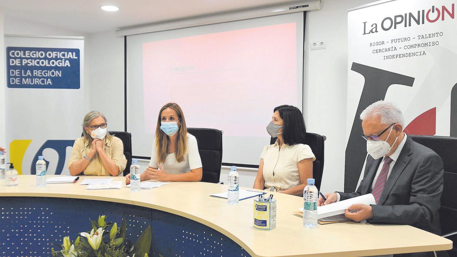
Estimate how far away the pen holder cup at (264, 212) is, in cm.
144.6
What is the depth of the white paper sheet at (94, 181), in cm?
255.3
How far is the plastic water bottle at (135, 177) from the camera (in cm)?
223.2
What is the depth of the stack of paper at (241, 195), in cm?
210.0
